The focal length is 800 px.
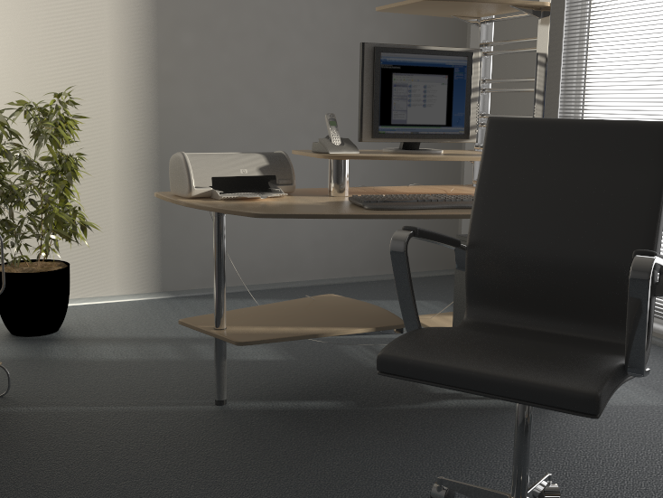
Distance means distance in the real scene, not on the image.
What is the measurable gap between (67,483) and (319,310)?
3.84 ft

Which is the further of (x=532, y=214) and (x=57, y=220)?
(x=57, y=220)

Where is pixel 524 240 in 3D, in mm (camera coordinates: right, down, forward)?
(498, -21, 2049)

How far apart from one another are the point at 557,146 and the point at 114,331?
2476mm

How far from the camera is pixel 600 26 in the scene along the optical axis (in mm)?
4039

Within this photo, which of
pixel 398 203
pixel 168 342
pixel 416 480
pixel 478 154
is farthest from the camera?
pixel 168 342

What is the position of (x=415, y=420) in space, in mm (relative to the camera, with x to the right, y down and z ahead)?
(293, 594, 2766)

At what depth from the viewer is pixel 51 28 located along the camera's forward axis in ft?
13.3

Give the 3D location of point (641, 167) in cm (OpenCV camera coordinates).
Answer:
(76, -20, 194)

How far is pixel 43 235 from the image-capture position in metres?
3.67

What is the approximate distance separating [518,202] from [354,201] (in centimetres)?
78

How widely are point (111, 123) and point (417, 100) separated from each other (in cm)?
186

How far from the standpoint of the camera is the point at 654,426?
8.98 ft

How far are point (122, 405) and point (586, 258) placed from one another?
68.4 inches

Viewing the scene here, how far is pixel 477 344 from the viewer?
5.81 feet

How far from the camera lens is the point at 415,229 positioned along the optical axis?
1.87 m

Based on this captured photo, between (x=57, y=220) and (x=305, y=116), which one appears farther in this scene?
(x=305, y=116)

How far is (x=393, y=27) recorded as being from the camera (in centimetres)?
482

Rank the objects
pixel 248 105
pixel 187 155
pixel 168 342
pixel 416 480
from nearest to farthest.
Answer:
1. pixel 416 480
2. pixel 187 155
3. pixel 168 342
4. pixel 248 105

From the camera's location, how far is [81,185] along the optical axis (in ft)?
13.9

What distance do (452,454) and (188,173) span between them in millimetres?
1307

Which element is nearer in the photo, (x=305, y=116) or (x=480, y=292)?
(x=480, y=292)

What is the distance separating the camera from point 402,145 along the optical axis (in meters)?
3.25
